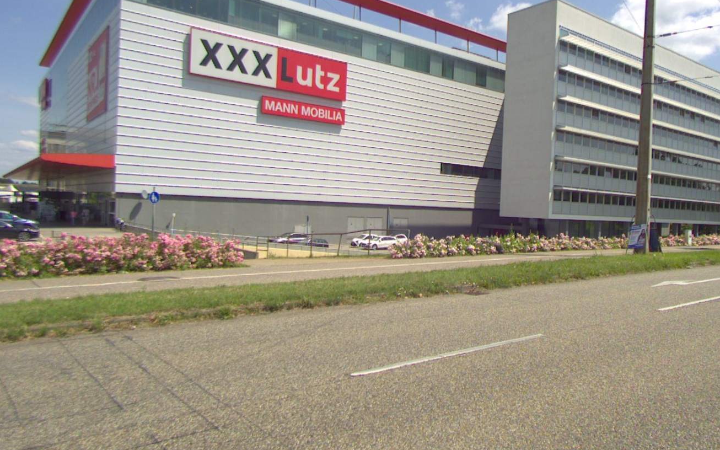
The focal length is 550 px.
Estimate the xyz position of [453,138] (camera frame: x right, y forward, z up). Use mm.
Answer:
(13237, 75417, 11584)

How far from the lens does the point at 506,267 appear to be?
43.4 feet

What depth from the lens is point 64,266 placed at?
38.7 ft

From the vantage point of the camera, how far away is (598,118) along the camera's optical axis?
66296 millimetres

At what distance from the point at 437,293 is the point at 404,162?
6110cm

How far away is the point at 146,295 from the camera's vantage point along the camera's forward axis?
8.54 m

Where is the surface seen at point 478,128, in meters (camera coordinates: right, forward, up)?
(17.18, 77.91, 13.47)

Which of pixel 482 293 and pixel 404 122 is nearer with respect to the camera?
pixel 482 293

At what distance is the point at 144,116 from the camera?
5323 centimetres

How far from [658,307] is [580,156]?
191 ft

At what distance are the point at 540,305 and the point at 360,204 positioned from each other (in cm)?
5856

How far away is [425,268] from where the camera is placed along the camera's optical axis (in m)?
13.2

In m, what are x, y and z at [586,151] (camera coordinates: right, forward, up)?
(28.01, 65.16, 8.71)

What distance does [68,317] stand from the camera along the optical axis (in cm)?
723

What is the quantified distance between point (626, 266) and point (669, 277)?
4.34ft

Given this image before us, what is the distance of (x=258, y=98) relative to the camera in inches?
2336

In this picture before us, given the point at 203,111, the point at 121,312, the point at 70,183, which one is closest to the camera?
the point at 121,312

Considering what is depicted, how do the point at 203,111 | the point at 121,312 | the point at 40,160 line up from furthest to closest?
the point at 203,111 → the point at 40,160 → the point at 121,312

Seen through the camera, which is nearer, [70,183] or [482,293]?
[482,293]

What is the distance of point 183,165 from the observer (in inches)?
2183

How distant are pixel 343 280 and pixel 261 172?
167ft

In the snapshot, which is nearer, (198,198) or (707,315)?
(707,315)

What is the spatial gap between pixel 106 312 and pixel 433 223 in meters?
67.9
